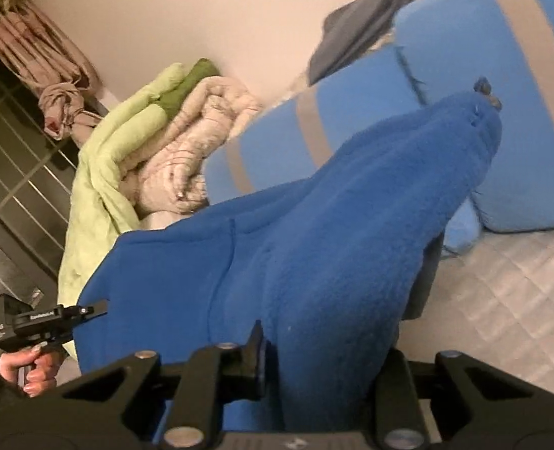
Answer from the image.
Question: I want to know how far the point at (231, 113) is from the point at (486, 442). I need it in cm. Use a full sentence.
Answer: The point at (486, 442) lies at a distance from the point at (231, 113) of about 107.0 cm.

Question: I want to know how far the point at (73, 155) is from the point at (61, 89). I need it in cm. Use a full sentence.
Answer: The point at (61, 89) lies at a distance from the point at (73, 155) of about 50.0 cm.

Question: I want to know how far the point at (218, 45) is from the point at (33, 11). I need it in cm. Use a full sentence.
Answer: The point at (33, 11) lies at a distance from the point at (218, 45) of about 115.4 cm.

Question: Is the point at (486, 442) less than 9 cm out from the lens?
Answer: Yes

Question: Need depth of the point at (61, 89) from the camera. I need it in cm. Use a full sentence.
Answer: The point at (61, 89) sits 134.0 cm from the camera.

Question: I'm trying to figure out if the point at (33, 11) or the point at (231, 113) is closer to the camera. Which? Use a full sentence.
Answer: Looking at the point at (33, 11) and the point at (231, 113), what sits nearer the lens is the point at (231, 113).

